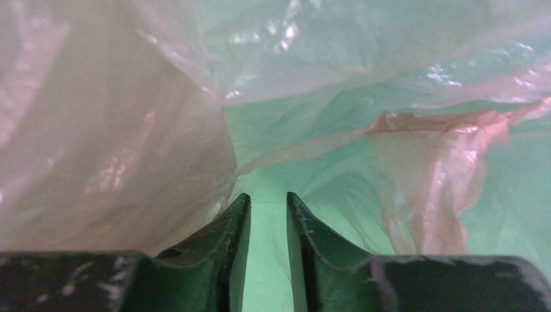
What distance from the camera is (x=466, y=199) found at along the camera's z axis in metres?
0.180

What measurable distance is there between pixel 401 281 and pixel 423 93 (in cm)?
16.0

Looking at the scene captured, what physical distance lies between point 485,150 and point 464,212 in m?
0.044

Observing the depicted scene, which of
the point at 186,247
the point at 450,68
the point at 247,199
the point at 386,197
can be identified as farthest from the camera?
the point at 386,197

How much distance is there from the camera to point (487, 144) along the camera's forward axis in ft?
0.569

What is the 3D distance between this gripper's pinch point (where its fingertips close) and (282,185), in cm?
4.9

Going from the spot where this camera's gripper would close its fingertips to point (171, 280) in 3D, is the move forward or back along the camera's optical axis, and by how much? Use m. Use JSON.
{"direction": "back", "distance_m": 0.108}

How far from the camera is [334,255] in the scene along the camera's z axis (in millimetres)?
72

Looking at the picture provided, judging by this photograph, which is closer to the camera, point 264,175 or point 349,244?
point 349,244

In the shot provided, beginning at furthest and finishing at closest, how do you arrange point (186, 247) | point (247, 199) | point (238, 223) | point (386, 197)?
1. point (386, 197)
2. point (247, 199)
3. point (238, 223)
4. point (186, 247)

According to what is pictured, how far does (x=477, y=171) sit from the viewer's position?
0.174 meters

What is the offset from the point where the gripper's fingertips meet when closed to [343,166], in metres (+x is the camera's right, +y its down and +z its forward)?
(0.050, -0.014, 0.043)

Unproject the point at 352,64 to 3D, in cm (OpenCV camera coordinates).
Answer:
(4.4, -5.4, 16.2)

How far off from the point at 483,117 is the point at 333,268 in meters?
0.177

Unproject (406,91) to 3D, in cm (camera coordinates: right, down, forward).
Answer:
(7.7, -3.9, 16.6)

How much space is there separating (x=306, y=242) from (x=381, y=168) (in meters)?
0.122

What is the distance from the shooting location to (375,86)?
16.8 centimetres

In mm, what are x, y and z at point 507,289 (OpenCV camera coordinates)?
(26, 15, 31)

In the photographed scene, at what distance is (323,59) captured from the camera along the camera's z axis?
0.537ft

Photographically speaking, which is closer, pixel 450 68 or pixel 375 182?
pixel 450 68

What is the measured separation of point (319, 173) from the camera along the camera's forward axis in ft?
0.637

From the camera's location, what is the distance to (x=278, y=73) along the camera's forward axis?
17.0 centimetres

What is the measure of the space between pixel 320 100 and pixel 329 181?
0.057 meters

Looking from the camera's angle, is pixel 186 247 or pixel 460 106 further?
pixel 460 106

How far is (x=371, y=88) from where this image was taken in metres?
0.169

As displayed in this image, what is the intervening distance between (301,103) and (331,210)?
0.254 ft

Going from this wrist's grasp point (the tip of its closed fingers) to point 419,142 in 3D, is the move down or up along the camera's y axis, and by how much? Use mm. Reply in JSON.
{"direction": "up", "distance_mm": 30}
